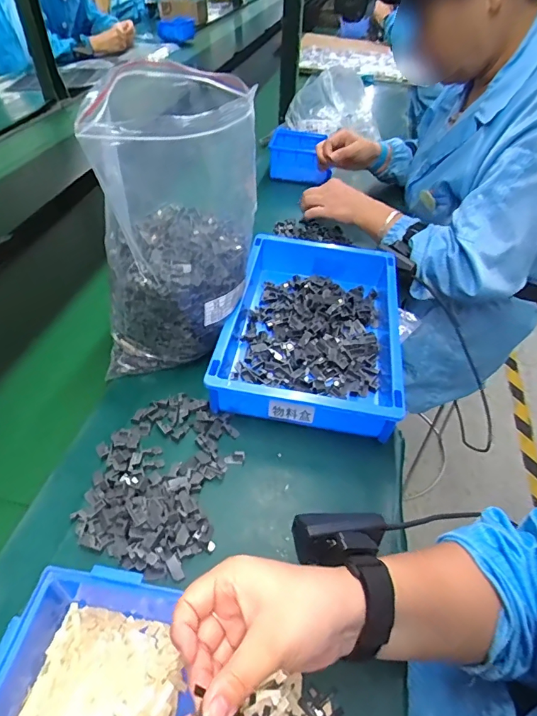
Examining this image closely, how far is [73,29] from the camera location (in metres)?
1.960

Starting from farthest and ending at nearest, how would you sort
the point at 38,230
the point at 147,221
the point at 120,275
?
the point at 38,230, the point at 147,221, the point at 120,275

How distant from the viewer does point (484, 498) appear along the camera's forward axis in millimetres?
1306

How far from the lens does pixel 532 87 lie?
1.840ft

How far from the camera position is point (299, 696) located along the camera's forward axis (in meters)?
0.331

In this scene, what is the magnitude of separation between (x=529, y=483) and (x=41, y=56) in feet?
6.161

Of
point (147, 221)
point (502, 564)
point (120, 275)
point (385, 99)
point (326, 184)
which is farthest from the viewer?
point (385, 99)

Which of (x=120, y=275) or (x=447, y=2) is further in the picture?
(x=447, y=2)

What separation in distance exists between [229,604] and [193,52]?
8.024ft

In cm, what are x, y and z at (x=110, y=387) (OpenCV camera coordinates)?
(-19.5, 3.6, 54.2)

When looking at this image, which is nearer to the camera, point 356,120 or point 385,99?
point 356,120

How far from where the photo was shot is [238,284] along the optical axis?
0.522 metres

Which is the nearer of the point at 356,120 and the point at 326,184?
the point at 326,184

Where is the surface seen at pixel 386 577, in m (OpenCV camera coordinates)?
(0.080, 0.149, 0.299)

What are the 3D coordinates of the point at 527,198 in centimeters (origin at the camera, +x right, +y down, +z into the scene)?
(34.4, -21.2, 58.4)

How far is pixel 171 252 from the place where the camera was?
0.490m

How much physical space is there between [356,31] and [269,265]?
1979mm

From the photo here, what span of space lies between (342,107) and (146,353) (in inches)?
32.69

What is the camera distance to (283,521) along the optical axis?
430mm

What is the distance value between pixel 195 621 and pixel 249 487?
0.594ft

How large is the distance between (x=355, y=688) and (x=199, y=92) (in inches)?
22.56

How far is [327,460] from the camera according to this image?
1.585ft

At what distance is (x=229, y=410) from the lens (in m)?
0.502
